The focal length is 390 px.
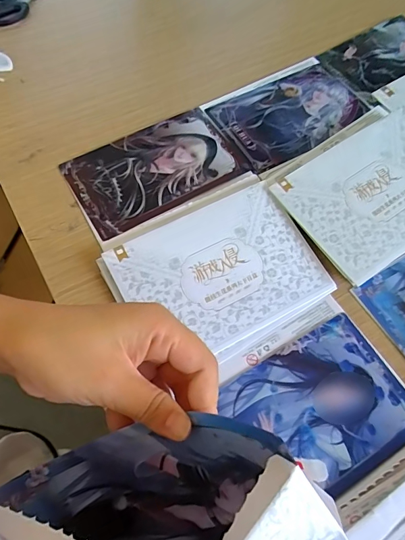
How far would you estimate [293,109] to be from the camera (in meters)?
0.461

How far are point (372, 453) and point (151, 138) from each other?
0.365 m

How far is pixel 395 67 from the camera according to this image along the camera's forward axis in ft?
1.656

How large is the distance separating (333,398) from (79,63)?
0.471 m

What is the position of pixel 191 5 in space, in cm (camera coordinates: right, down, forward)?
(-1.7, -39.3, 58.0)

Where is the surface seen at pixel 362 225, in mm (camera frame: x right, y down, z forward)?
(151, -42, 369)

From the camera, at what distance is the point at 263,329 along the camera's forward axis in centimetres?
33.9

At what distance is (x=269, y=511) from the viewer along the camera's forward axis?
143 mm

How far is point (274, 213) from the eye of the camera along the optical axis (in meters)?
0.381

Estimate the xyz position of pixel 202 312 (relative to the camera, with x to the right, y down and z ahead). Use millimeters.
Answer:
(0, 37, 337)

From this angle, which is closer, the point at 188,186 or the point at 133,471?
the point at 133,471

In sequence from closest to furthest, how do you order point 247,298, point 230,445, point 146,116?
point 230,445 → point 247,298 → point 146,116

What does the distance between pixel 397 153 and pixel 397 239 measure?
0.103 meters

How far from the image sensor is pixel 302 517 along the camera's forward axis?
15.1 cm

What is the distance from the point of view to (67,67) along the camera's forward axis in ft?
1.566

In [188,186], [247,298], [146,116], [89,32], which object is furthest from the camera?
[89,32]

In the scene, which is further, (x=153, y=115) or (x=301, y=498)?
(x=153, y=115)

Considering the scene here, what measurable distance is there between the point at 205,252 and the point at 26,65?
341 mm

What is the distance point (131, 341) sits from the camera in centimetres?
19.7

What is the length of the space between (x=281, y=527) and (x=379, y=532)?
16.7 cm

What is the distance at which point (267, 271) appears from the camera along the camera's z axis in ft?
1.170

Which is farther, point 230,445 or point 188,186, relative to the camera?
point 188,186

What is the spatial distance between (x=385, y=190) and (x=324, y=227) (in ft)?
0.250
